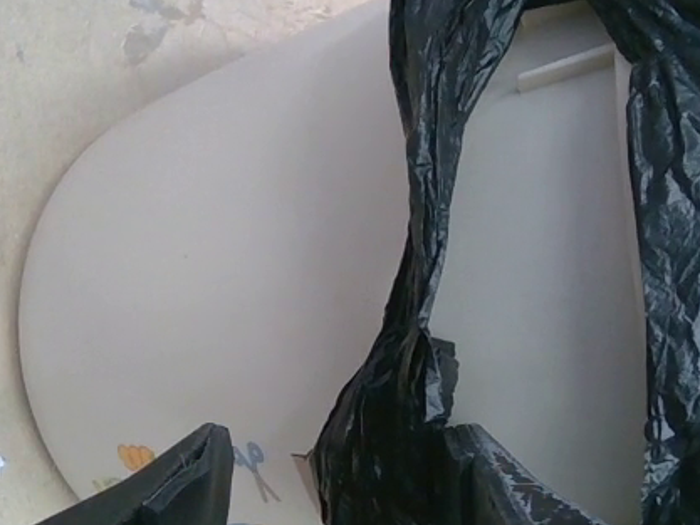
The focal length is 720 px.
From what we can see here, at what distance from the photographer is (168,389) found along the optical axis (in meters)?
0.194

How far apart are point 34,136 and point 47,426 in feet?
0.372

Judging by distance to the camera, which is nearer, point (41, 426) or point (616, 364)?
point (616, 364)

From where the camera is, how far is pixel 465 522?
123 millimetres

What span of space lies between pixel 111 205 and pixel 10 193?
0.275ft

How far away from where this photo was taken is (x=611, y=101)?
125 millimetres

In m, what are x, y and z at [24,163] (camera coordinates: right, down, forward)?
(-0.125, -0.037, 0.285)

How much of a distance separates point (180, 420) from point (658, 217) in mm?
133

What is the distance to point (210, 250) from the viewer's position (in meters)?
0.180

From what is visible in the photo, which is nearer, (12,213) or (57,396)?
(57,396)

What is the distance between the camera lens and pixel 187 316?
18.4cm

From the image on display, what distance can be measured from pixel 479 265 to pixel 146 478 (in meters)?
0.067

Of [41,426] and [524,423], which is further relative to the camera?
[41,426]

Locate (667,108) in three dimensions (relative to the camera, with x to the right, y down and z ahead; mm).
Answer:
(53, -26, 120)

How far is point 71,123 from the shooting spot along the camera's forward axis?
1.002ft

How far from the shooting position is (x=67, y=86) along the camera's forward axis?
307 mm

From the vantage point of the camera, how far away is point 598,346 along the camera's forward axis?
0.126 m

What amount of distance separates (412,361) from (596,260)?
3.8cm

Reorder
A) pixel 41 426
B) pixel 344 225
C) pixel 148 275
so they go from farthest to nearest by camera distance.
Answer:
pixel 41 426 → pixel 148 275 → pixel 344 225

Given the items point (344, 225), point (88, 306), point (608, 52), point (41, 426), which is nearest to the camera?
point (608, 52)

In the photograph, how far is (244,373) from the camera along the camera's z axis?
17.3 centimetres

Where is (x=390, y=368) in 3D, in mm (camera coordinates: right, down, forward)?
(8, 20, 135)

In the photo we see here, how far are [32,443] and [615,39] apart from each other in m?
0.241
